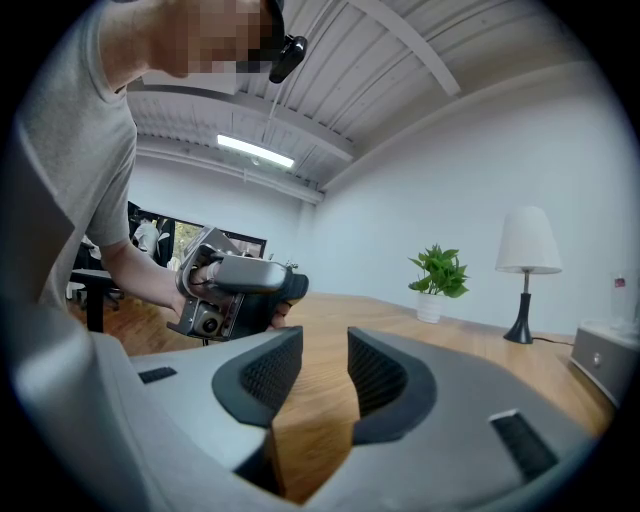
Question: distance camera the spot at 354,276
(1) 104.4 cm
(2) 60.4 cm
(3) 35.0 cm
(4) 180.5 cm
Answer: 4

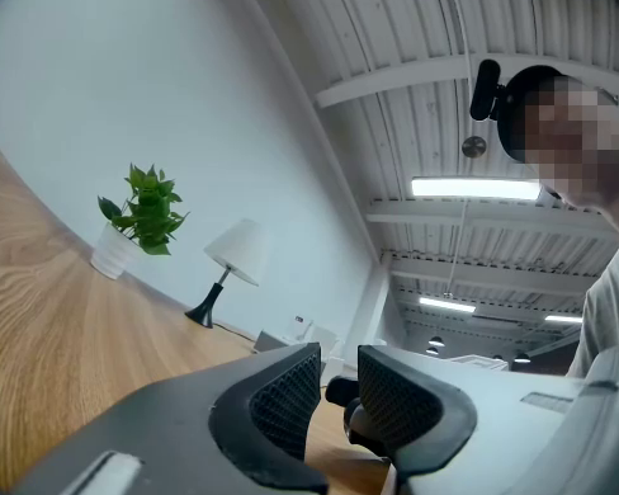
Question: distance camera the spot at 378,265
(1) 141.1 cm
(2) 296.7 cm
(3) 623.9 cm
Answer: 2

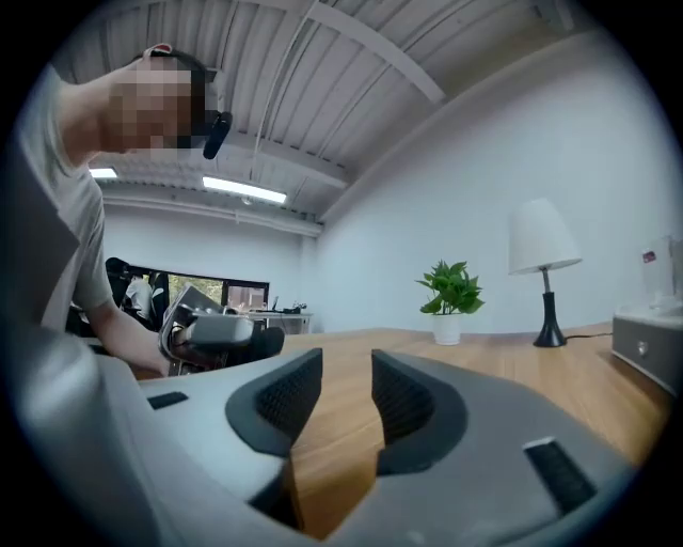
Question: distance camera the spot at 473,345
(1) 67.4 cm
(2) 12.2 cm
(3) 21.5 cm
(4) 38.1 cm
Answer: 4

